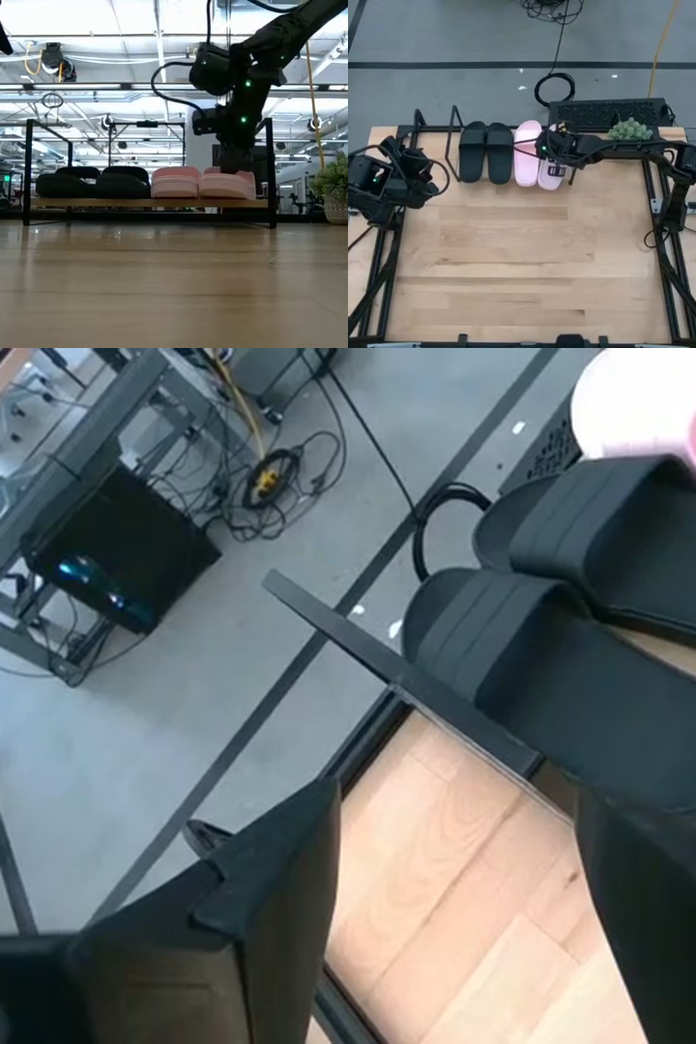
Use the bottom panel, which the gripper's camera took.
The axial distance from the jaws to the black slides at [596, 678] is 8.9 inches.
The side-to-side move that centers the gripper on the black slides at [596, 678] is 3.6 inches to the right.
